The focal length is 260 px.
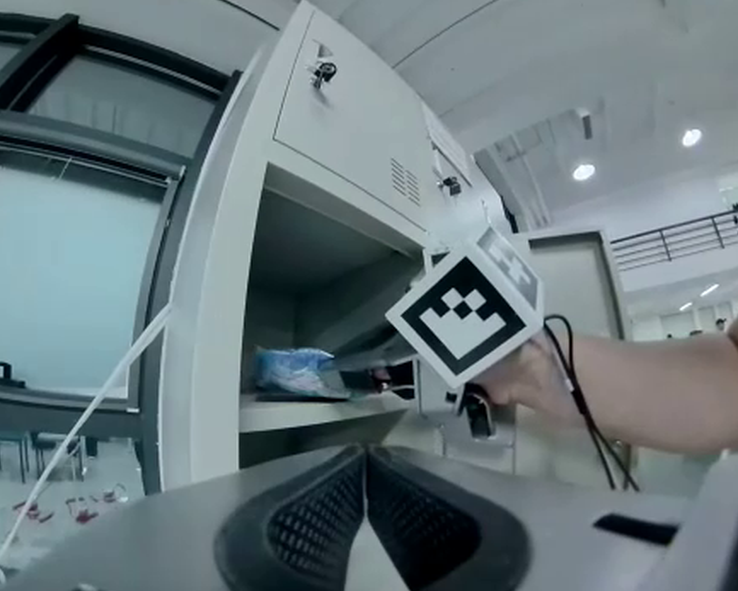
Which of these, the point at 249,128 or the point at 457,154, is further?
the point at 457,154

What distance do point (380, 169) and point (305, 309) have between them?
15.28 inches

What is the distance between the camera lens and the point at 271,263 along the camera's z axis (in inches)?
17.70

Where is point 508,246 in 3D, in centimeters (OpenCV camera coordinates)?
(9.6, -3.5, 16.6)

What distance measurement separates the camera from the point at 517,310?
0.12 metres

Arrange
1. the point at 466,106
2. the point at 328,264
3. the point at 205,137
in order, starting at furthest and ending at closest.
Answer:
the point at 466,106 → the point at 205,137 → the point at 328,264

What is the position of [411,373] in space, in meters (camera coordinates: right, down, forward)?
(0.032, 0.059, 0.186)

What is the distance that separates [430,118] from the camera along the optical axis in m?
0.57

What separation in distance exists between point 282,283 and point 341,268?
0.17 m

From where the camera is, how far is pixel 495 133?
1.50 m

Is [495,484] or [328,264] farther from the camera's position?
[328,264]

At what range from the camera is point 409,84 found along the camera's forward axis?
1469 millimetres

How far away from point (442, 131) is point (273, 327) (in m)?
0.66

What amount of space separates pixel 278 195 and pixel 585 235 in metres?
0.38

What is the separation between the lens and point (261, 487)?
0.203ft

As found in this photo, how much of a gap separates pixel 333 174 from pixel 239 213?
127mm

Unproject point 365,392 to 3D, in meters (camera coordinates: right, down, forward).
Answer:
(-0.003, 0.081, 0.204)

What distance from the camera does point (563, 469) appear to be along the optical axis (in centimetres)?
22.5

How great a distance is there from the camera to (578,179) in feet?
14.79

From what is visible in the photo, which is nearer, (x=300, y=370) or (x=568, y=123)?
(x=300, y=370)

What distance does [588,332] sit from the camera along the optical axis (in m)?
0.27

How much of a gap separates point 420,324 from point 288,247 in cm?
29.5

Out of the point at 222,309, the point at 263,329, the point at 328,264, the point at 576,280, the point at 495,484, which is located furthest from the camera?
the point at 263,329
